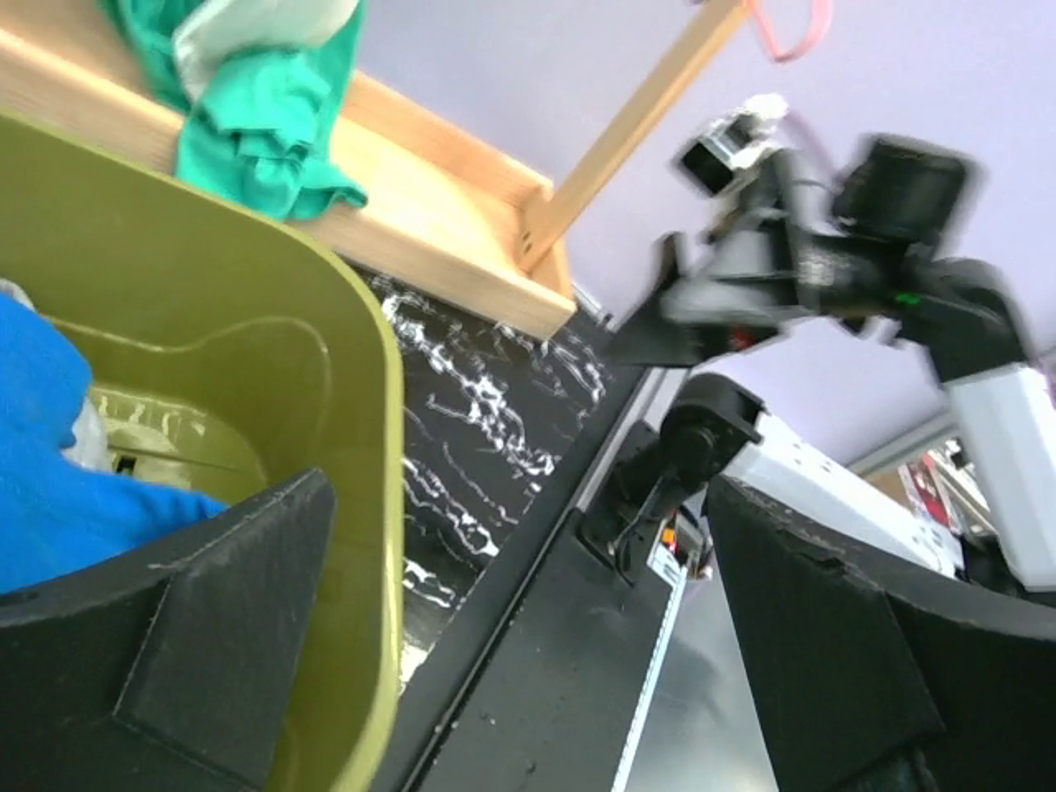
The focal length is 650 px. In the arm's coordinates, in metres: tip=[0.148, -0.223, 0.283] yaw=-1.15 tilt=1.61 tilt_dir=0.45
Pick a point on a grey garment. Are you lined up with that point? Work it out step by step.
Grey garment: at (89, 441)
Where the gripper would land, going straight down: (211, 754)
Gap right in the picture ~ -0.105 m
Gap up in the picture ~ 0.082 m
Picture right, in the arm's axes = (cos(yaw), sin(yaw)) = (cos(-1.15), sin(-1.15)) = (0.408, -0.913)
Picture up, in the arm's axes = (-sin(yaw), cos(yaw)) = (0.913, 0.408)
Move = gap right * picture right + gap up * picture up = -0.105 * (0.408, -0.913) + 0.082 * (0.913, 0.408) = (0.032, 0.129) m
Target = tip + move = (0.148, -0.223) + (0.032, 0.129) = (0.180, -0.094) m
Length of the move = sqrt(0.032**2 + 0.129**2) = 0.133 m
Lined up (within 0.02 m)? 0.133 >= 0.02, so no
